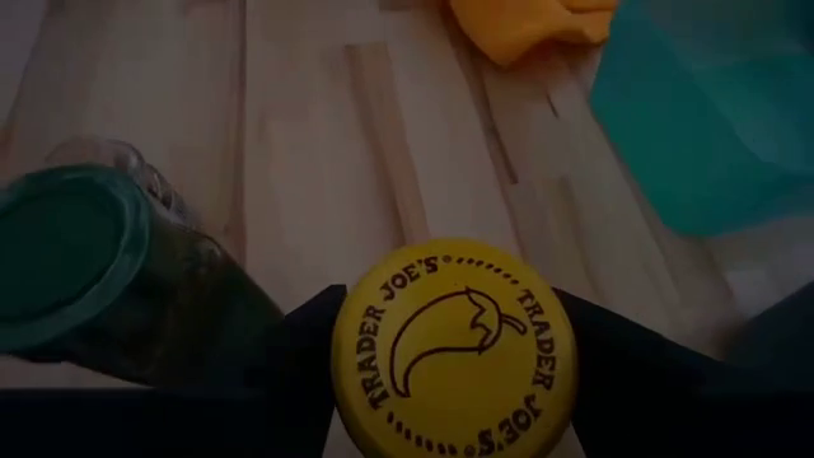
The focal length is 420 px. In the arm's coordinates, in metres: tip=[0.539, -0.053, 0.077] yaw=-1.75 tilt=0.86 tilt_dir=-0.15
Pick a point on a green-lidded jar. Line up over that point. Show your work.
Green-lidded jar: pixel (64, 255)
Going straight down, the gripper lands at: (450, 301)
Error right in the image: about -0.085 m
Error up in the image: about 0.002 m
Image right, in the arm's axes = (cos(yaw), sin(yaw)) = (cos(-1.75), sin(-1.75)) = (-0.178, -0.984)
Image up, in the arm's axes = (-sin(yaw), cos(yaw)) = (0.984, -0.178)
Move = error right * image right + error up * image up = -0.085 * (-0.178, -0.984) + 0.002 * (0.984, -0.178) = (0.017, 0.083) m
Goal = tip + move = (0.539, -0.053) + (0.017, 0.083) = (0.556, 0.030) m
Distance to move = sqrt(0.017^2 + 0.083^2) = 0.085 m
Lined up to begin with (within 0.02 m)? 0.085 >= 0.02, so no
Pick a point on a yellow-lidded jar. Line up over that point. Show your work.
Yellow-lidded jar: pixel (454, 346)
Going straight down, the gripper lands at: (450, 301)
Error right in the image: about -0.002 m
Error up in the image: about -0.018 m
Image right, in the arm's axes = (cos(yaw), sin(yaw)) = (cos(-1.75), sin(-1.75)) = (-0.178, -0.984)
Image up, in the arm's axes = (-sin(yaw), cos(yaw)) = (0.984, -0.178)
Move = error right * image right + error up * image up = -0.002 * (-0.178, -0.984) + (-0.018) * (0.984, -0.178) = (-0.017, 0.005) m
Goal = tip + move = (0.539, -0.053) + (-0.017, 0.005) = (0.522, -0.048) m
Distance to move = sqrt((-0.017)^2 + 0.005^2) = 0.018 m
Lined up to begin with (within 0.02 m)? 0.018 < 0.02, so yes
